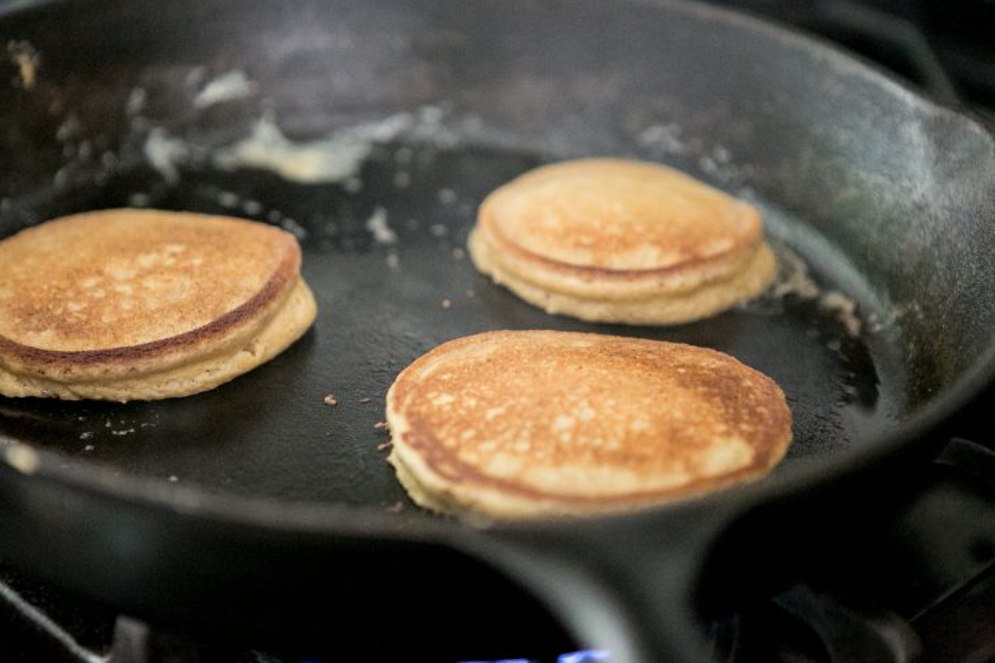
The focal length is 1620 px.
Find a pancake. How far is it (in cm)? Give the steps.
Location: (577, 424)
Edges: (390, 427), (789, 418)
Size in pixels = sqrt((789 - 390)^2 + (427 - 418)^2) = 399 px
Physical size ≈ 10.2 cm
Depth = focal length * physical size / size in pixels = 1620 * 10.2 / 399 = 41.4 cm
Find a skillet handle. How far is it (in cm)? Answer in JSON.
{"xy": [624, 593], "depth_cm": 30.5}
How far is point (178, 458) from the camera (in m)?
0.436
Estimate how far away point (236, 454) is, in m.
0.440
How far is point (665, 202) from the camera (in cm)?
53.3
